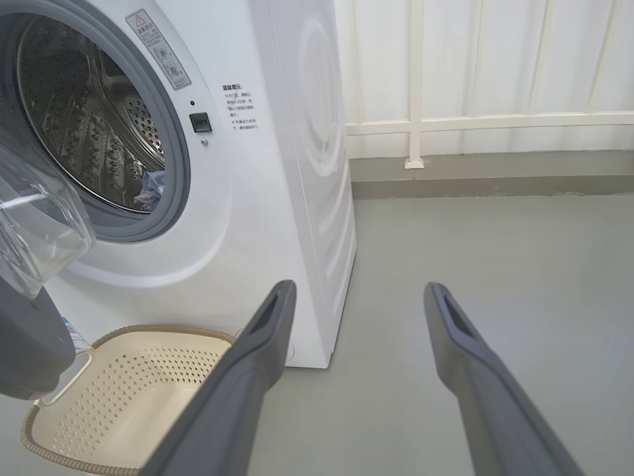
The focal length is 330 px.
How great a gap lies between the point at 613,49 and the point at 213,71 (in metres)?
1.21

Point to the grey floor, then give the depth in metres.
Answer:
(555, 297), 0.639 metres

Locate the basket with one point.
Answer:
[125, 397]

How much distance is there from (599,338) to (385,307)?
1.337 feet

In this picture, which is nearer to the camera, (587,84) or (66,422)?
(66,422)

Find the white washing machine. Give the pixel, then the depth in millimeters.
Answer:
(277, 198), 401 millimeters

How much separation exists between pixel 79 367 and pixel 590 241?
3.784 feet

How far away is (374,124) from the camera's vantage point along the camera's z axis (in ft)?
3.58

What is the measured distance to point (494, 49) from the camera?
0.95m

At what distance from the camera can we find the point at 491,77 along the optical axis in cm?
98.8

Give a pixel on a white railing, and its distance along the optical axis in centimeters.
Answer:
[521,120], 100.5 centimeters

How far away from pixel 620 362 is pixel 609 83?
933 mm

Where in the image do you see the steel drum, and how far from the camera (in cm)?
(86, 119), 64.0 cm

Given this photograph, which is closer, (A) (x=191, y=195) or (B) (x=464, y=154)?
(A) (x=191, y=195)

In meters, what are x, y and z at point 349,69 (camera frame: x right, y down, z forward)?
(0.111, -0.559, 1.050)

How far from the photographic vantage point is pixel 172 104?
38.7cm

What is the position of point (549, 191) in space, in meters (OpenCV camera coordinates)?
(0.789, -0.158, 1.004)

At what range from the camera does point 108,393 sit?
0.58 meters

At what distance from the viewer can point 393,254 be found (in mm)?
878

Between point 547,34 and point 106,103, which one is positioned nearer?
point 106,103

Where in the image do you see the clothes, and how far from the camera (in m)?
(150, 188), 0.568 m

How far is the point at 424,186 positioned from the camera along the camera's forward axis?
1102mm

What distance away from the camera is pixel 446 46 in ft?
3.19
